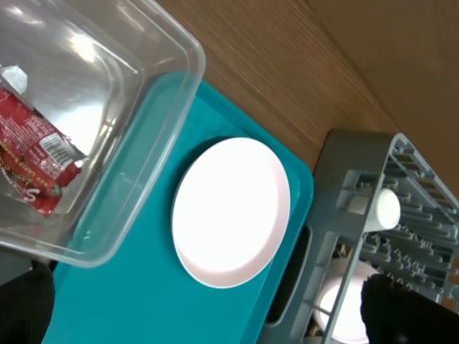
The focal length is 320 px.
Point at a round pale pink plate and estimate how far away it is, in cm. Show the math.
Location: (231, 205)
Edges: (230, 139), (230, 286)
Apparent size = 286 - 139 = 147 px
Actual size: about 18.9 cm
Distance = focal length * actual size / apparent size = 320 * 18.9 / 147 = 41.1 cm
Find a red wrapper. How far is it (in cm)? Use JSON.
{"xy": [32, 149], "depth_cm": 26.1}
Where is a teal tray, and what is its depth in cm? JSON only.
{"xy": [133, 304], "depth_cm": 35.3}
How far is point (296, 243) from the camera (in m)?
0.484
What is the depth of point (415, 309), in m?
0.072
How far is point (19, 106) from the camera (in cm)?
23.6
